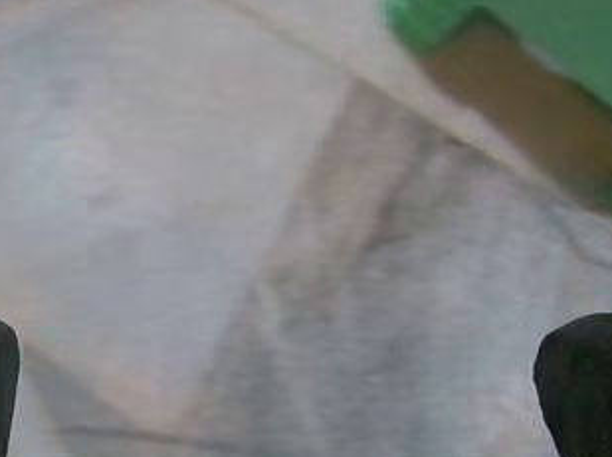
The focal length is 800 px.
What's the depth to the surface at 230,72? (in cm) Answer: 74.5
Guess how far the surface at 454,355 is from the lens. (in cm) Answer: 73.4
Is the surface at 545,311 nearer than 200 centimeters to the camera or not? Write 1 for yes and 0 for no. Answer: 1
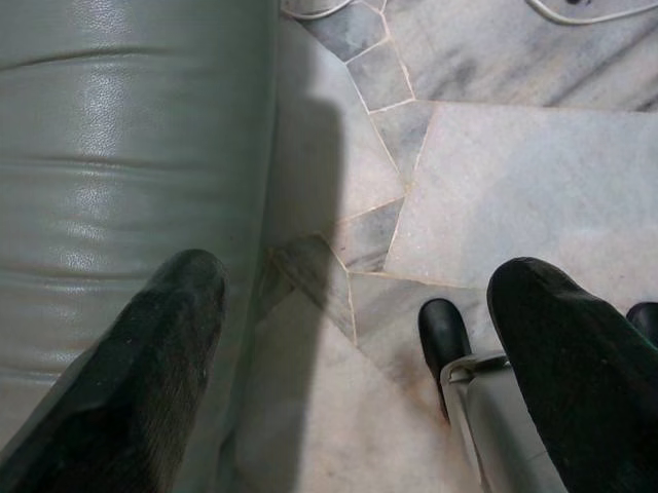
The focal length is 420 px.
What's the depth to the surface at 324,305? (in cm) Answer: 69.1
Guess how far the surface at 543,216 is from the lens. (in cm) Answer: 63.9
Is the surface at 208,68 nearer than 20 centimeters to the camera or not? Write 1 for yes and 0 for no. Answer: 0
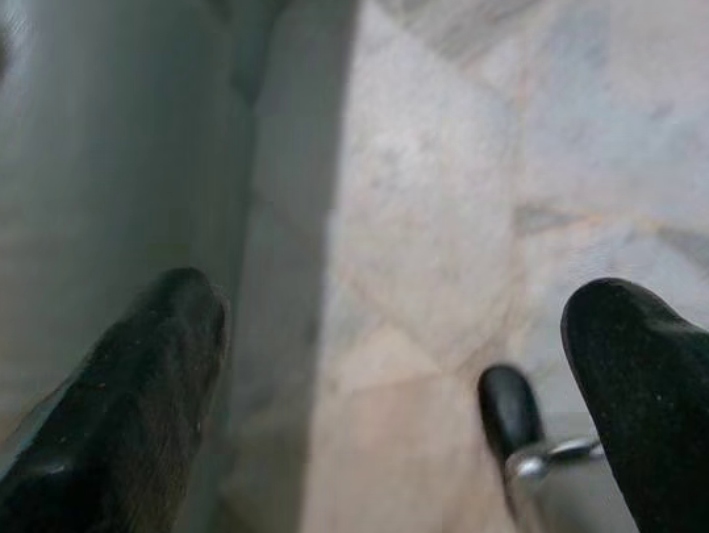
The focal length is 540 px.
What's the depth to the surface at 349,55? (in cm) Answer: 71.4
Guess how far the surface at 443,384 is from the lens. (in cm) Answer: 67.0
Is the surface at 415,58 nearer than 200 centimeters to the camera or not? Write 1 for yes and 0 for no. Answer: 1
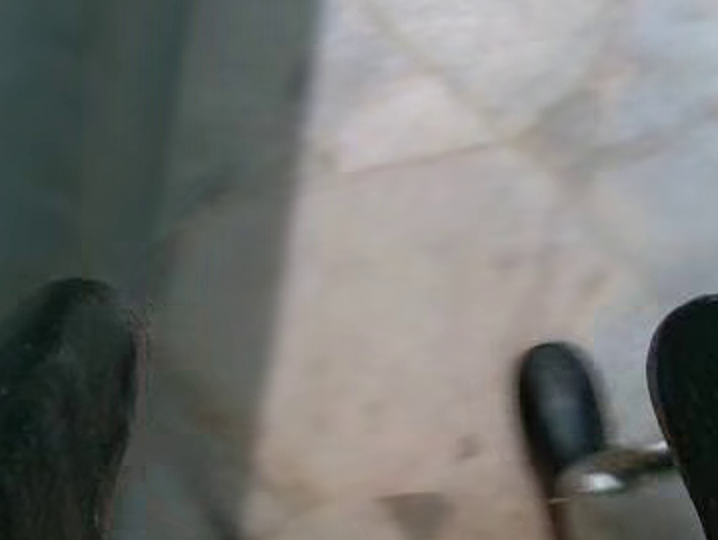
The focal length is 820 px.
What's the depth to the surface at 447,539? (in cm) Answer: 67.3
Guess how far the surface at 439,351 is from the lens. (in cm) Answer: 67.7
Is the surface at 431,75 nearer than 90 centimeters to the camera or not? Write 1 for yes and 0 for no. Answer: 1
